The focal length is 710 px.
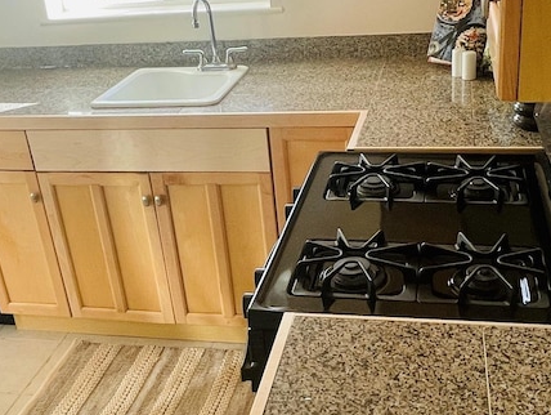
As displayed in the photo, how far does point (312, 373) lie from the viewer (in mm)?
1019

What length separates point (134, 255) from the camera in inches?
103

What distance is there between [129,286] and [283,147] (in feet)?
2.83

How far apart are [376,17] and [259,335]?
1.82 m

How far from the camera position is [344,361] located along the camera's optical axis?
1.04m

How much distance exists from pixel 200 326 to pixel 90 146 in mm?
822

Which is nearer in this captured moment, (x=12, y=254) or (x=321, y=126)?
(x=321, y=126)

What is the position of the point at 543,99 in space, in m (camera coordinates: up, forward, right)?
(0.14, 0.88, 0.34)

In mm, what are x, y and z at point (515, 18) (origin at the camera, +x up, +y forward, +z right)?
(229, 844, 292)

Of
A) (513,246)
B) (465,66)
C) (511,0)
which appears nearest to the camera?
(511,0)

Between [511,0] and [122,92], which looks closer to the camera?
[511,0]

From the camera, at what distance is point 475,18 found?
7.88 ft

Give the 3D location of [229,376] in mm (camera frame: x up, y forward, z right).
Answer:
(-604, 2558, -163)

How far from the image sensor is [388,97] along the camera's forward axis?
2258mm

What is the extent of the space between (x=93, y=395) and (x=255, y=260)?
74 cm

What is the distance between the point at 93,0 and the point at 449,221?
7.21 feet

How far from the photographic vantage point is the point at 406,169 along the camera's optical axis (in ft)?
5.32

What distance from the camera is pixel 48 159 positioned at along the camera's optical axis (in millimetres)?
2478

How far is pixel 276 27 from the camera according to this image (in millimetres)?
2777

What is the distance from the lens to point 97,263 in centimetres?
266

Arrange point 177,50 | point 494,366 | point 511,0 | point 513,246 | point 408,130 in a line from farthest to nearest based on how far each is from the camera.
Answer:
point 177,50
point 408,130
point 513,246
point 494,366
point 511,0

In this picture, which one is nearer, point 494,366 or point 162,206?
point 494,366

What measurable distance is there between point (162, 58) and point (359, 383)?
2.18 meters
